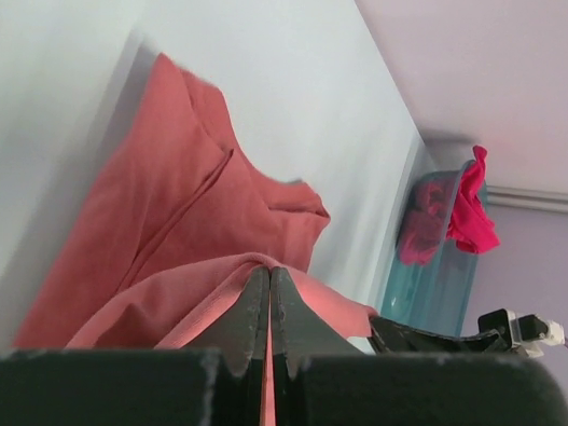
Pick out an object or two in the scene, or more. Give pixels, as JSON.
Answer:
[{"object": "cloth", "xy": [195, 289]}]

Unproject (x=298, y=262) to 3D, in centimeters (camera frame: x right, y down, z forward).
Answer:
(1.2, 4.5, 39.0)

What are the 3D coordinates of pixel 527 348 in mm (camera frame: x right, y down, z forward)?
(223, 125, 385)

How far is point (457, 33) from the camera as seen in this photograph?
448 millimetres

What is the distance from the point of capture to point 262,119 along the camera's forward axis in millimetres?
351

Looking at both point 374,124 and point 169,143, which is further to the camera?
point 374,124

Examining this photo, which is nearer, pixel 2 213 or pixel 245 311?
pixel 245 311

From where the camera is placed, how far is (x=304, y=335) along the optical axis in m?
0.09

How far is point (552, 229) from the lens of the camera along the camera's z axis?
737 millimetres

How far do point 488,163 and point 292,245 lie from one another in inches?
18.65

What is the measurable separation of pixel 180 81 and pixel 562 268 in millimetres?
719

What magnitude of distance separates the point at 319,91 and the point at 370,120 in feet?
0.40

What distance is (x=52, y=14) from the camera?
20.9 cm

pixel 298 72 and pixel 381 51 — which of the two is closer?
pixel 298 72

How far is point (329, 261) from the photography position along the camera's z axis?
0.48 metres

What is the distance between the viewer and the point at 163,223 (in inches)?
10.40

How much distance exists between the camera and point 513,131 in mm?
588
